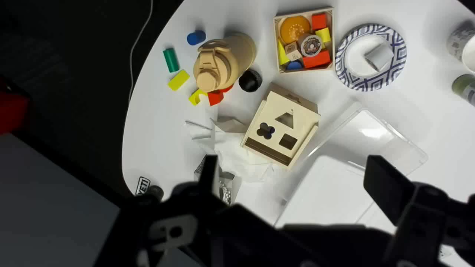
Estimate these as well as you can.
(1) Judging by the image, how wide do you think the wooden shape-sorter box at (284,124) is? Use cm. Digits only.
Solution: 14.0
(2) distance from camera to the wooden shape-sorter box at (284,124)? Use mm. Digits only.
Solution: 647
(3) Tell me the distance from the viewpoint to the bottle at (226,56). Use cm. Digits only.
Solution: 51.7
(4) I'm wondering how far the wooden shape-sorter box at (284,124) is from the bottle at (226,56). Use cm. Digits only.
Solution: 22.3
